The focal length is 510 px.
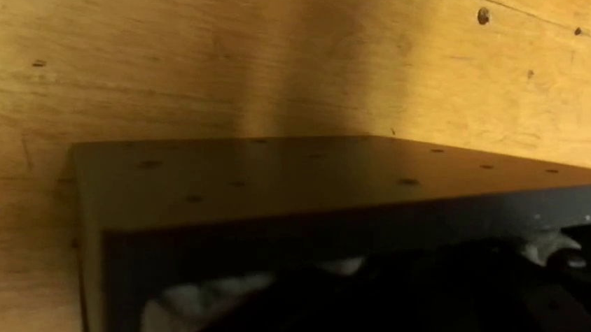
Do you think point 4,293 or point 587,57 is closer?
point 4,293

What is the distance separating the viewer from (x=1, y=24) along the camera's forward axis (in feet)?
0.607

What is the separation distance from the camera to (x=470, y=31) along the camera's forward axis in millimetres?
268

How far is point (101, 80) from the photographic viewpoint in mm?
200

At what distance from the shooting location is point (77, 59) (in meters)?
0.196

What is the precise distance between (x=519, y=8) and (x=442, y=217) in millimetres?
227

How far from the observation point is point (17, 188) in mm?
194

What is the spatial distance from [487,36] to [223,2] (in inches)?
5.82

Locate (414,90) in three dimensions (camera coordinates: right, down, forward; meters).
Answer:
(0.061, -0.039, 0.259)

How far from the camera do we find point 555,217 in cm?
11.4

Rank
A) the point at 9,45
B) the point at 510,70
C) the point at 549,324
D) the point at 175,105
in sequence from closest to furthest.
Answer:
1. the point at 549,324
2. the point at 9,45
3. the point at 175,105
4. the point at 510,70

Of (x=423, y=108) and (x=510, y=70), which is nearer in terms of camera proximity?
(x=423, y=108)

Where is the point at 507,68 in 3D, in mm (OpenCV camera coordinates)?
(120, -56, 282)

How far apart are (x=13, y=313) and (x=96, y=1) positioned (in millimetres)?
120

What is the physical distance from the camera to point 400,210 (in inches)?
3.79

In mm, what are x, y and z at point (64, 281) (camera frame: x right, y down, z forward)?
(-88, 44, 205)

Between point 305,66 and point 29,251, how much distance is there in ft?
0.435

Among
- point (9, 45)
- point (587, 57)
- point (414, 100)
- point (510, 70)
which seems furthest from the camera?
point (587, 57)

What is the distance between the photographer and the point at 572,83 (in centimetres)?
30.6

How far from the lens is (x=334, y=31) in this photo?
236 mm

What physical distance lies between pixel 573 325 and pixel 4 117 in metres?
0.188

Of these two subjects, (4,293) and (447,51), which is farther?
(447,51)

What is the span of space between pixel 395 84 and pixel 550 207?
0.149 metres
